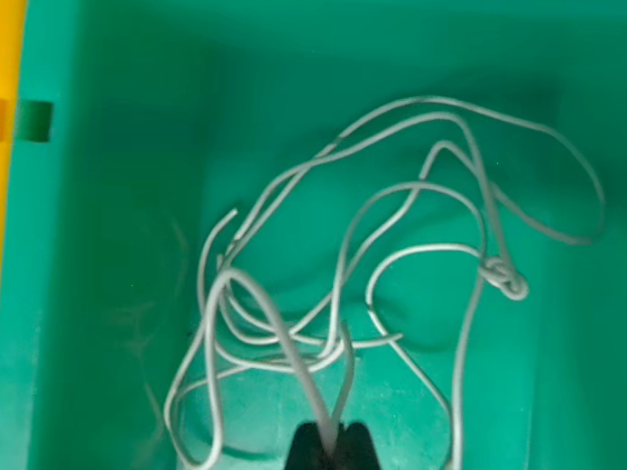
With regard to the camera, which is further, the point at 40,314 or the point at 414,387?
the point at 414,387

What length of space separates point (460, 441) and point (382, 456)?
22 millimetres

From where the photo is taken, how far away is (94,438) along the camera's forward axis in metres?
0.13

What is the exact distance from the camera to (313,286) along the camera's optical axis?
0.18 meters

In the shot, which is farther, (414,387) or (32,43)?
(414,387)

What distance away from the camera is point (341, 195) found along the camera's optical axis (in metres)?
0.17

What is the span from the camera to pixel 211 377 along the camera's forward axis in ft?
0.61

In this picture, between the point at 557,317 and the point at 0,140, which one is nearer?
the point at 0,140

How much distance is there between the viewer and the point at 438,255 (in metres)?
0.17

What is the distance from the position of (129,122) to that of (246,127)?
0.05 metres

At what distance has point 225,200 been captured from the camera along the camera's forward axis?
0.18 m

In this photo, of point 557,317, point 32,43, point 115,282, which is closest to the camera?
point 32,43

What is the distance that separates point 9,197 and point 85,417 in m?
0.04

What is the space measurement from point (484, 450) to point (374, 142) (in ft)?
0.28

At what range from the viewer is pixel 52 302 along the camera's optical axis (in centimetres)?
10.7

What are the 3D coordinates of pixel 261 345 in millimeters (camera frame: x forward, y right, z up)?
(184, -15, -28)

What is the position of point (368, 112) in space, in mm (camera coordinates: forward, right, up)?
(167, 16, 33)

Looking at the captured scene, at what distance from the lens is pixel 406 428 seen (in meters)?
0.18

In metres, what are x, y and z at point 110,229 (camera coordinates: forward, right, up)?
(0.122, -0.039, 0.002)

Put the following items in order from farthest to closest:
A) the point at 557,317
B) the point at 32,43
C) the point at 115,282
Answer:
the point at 557,317, the point at 115,282, the point at 32,43

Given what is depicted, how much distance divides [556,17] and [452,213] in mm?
84

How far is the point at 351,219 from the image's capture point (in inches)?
6.84

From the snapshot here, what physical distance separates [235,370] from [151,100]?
85 millimetres
